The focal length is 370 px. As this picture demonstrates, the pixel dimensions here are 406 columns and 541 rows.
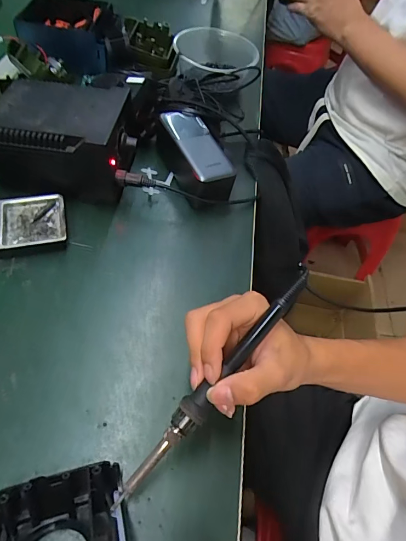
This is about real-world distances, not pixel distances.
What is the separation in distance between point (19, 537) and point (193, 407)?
0.144 meters

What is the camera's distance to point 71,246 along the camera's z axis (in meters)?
0.408

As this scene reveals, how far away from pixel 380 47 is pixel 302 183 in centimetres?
25.8

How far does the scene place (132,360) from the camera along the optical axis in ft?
1.138

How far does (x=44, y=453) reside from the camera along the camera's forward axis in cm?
29.7

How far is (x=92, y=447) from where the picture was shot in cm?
30.3

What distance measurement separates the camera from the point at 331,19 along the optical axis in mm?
644

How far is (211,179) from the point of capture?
0.426 meters

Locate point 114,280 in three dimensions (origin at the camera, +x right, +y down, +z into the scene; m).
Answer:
(-0.093, 0.010, 0.393)

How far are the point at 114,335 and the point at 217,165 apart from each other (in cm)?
22.7

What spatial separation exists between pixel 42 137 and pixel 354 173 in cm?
60.5

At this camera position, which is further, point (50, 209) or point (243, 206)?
point (243, 206)

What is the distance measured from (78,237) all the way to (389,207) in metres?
0.669

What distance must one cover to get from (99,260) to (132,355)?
11.4 centimetres

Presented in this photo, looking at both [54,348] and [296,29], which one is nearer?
[54,348]

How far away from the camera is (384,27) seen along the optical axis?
2.110ft

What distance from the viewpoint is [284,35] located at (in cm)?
128.2

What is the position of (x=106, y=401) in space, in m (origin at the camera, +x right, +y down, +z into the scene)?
(-0.083, 0.113, 0.325)

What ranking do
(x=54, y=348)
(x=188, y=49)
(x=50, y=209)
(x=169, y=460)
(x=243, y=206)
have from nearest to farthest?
(x=169, y=460) < (x=54, y=348) < (x=50, y=209) < (x=243, y=206) < (x=188, y=49)

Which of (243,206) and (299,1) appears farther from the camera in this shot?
(299,1)

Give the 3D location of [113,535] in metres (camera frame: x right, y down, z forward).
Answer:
(-0.060, 0.178, 0.256)

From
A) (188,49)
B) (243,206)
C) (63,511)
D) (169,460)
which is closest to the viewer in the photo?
(63,511)

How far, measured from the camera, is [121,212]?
44.4cm
